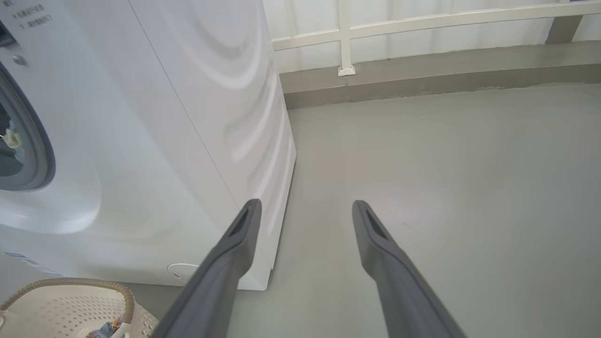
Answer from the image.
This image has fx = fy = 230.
Operator: What is the true 3D distance from point (x=174, y=91) to the white rail located at (x=422, y=21)? Round it. Answer in a sentence.
Robot: It's about 87 cm.
Operator: What is the true 3D distance from point (x=371, y=48) to point (x=124, y=245)? Round it. Answer in a sentence.
Robot: It's about 98 cm.
Operator: What is the true 3D distance from point (x=197, y=206) to point (x=407, y=289)? Round it. Answer in a sentence.
Robot: It's about 22 cm.
Operator: What is the true 3D distance from point (x=555, y=187) to point (x=434, y=182)? Round it. Answer in a sentence.
Robot: It's about 23 cm.
Operator: closer to camera: point (x=407, y=289) or the white rail located at (x=422, y=21)? Tell me briefly.
Robot: Point (x=407, y=289).
Operator: What's the distance to point (x=124, y=245) from the camera position? Round it. Tell me briefly.
Robot: 34 cm.
Operator: Let me know the depth of point (x=555, y=187). Round it. Tell me briefly.
Robot: Close to 44 cm.
Operator: Which is farther away in this picture, point (x=174, y=91) or point (x=371, y=48)? Tell me briefly.
Robot: Looks like point (x=371, y=48).
